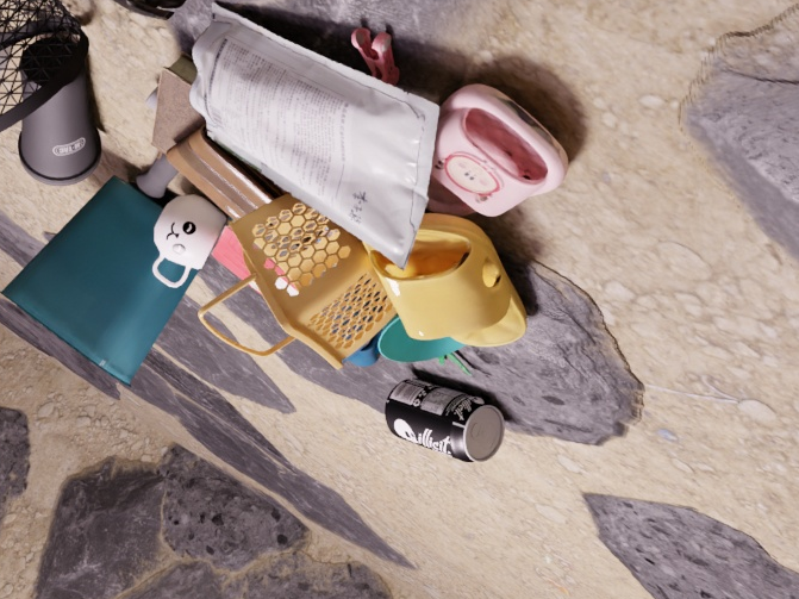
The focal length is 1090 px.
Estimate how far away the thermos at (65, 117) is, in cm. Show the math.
Edge pixels: (58, 38), (58, 185)
Real span across the line of sight ~ 17.9 cm
Span in pixels = 185 - 38 = 147 px
Distance = focal length * real span / span in pixels = 1090 * 17.9 / 147 = 132.7 cm
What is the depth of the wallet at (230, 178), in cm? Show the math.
Edge pixels: (179, 141), (259, 207)
Real span across the line of sight ~ 10.5 cm
Span in pixels = sqrt((259 - 179)**2 + (207 - 141)**2) = 104 px
Distance = focal length * real span / span in pixels = 1090 * 10.5 / 104 = 110.0 cm
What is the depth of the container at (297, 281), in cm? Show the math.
Edge pixels: (229, 225), (389, 321)
Real span across the line of sight ~ 17.9 cm
Span in pixels = sqrt((389 - 229)**2 + (321 - 225)**2) = 187 px
Distance = focal length * real span / span in pixels = 1090 * 17.9 / 187 = 104.3 cm
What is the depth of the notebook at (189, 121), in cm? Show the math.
Edge pixels: (164, 70), (238, 218)
Real span across the line of sight ~ 17.1 cm
Span in pixels = sqrt((238 - 164)**2 + (218 - 70)**2) = 165 px
Distance = focal length * real span / span in pixels = 1090 * 17.1 / 165 = 113.0 cm
